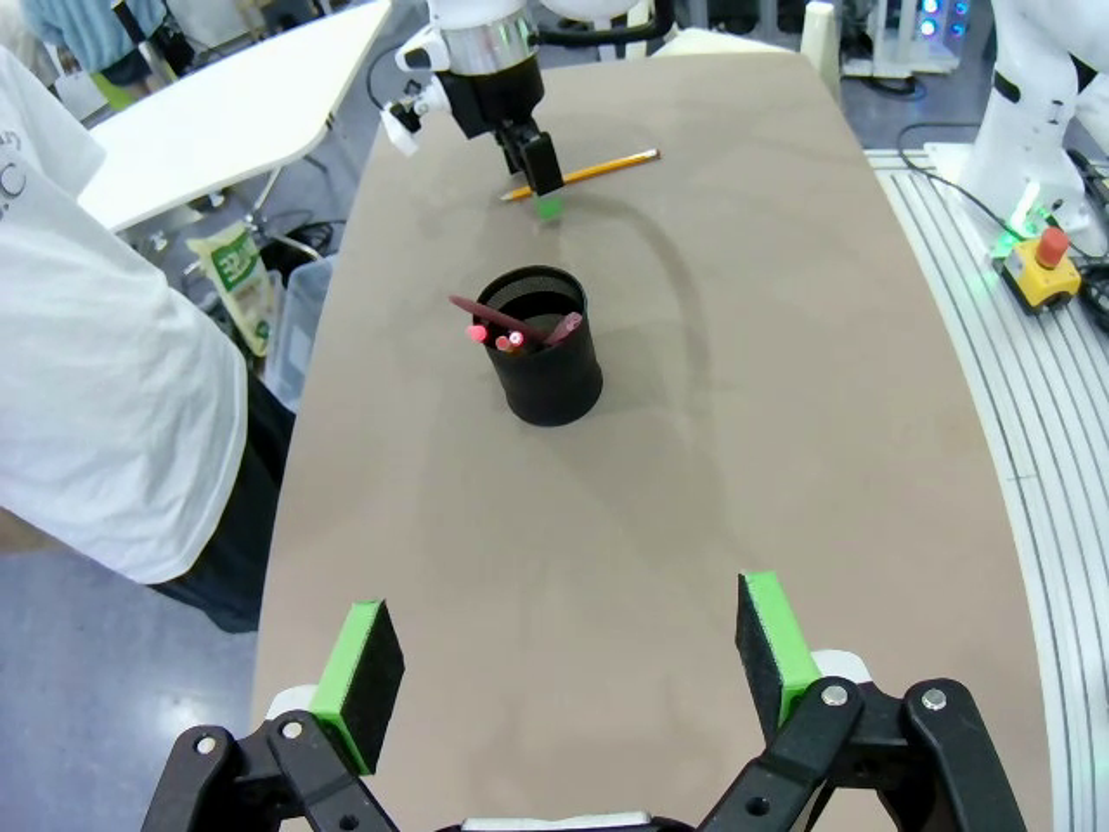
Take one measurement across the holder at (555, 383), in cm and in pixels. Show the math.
Physical size ≈ 12.6 cm
Opposite edges: (516, 271), (573, 420)
Size in pixels = √((573 − 516)² + (420 − 271)²) = 160 px
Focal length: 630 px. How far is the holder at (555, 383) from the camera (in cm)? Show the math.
Depth = focal length × physical size / size in pixels = 630 × 12.6 / 160 = 49.6 cm
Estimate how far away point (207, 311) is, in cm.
178.8
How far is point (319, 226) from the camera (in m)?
2.11
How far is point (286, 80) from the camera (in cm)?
95.2
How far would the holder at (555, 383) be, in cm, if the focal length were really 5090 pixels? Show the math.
Depth = focal length × physical size / size in pixels = 5090 × 12.6 / 160 = 400.8 cm
